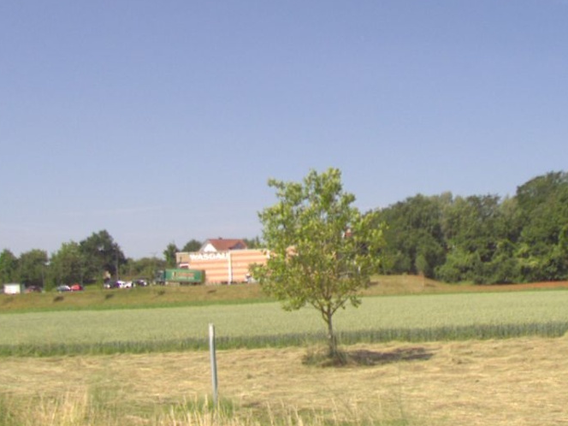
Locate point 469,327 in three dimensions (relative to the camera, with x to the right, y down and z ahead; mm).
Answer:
(8216, 4882, 37291)

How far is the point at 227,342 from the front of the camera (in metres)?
38.6

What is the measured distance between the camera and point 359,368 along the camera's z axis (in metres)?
28.0

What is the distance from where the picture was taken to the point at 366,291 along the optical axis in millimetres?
28884

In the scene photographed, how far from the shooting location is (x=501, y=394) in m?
21.3

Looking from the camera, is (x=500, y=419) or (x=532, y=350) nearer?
(x=500, y=419)

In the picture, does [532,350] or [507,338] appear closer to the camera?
[532,350]

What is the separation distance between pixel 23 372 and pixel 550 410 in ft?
70.0

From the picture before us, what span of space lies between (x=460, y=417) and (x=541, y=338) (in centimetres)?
2170

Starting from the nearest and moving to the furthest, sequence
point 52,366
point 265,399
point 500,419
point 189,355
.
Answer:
point 500,419 → point 265,399 → point 52,366 → point 189,355

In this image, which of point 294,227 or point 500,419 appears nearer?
point 500,419

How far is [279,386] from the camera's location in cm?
2391

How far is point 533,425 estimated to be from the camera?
49.3ft

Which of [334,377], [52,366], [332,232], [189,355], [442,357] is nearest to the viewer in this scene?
[334,377]

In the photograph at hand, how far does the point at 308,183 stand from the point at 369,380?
274 inches

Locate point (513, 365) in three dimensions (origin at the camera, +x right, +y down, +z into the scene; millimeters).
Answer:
(7463, 4781, 27197)

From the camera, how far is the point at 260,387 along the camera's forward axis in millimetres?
24383

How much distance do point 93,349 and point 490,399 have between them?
23.4m

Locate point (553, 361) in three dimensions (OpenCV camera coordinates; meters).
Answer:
(8.88, 4.71, 27.58)

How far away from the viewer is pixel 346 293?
29390 millimetres

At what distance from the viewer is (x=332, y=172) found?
28022mm

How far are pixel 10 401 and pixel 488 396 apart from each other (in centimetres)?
1258

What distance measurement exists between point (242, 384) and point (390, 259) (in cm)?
644
